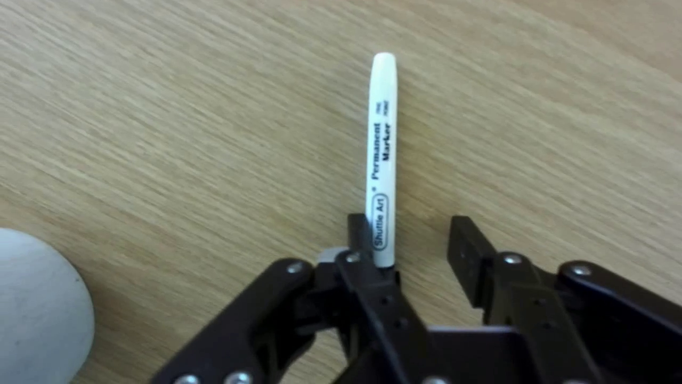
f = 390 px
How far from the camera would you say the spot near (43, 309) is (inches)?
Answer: about 5.8 inches
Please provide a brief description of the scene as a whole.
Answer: A white Shuttle Art permanent marker lies on a light wood-grain surface. A black gripper with two separated fingers extends into view from the bottom of the picture, and one finger is beside the lower end of the marker. Part of a pale, rounded object is visible at the left edge.
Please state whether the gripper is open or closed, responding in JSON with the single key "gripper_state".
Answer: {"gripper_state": "open"}
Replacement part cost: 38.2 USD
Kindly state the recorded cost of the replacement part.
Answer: The recorded cost of the replacement part is 38.2 USD.
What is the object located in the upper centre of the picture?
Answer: A white permanent marker
